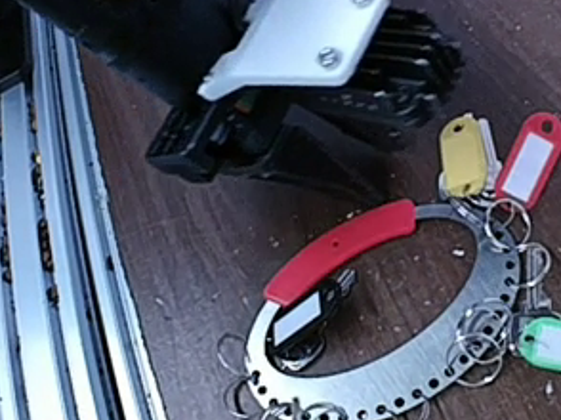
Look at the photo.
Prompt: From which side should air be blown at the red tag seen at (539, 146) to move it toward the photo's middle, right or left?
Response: Right

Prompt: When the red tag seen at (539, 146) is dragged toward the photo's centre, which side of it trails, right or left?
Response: Right

